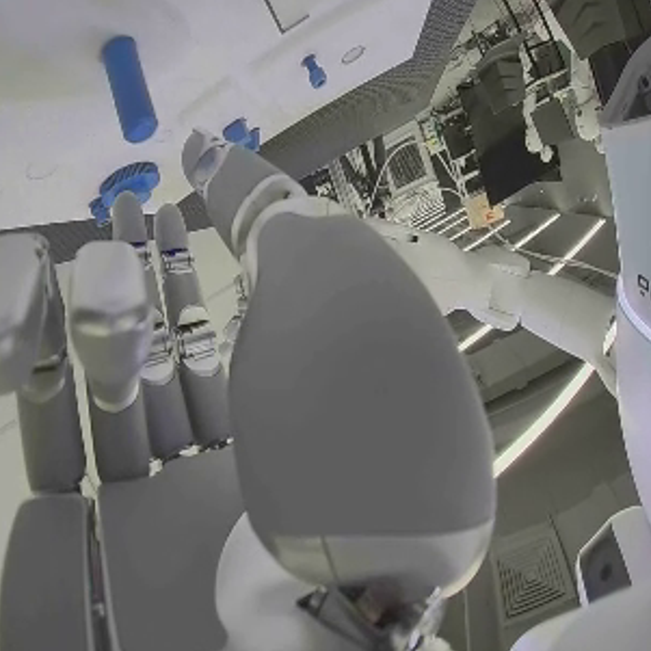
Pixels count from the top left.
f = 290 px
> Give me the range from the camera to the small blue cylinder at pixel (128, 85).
0.086 m
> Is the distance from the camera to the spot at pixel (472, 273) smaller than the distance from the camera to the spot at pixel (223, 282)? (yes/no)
Yes
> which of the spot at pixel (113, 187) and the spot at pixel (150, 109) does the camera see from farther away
The spot at pixel (113, 187)
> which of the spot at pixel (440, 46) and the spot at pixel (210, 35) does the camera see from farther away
The spot at pixel (440, 46)
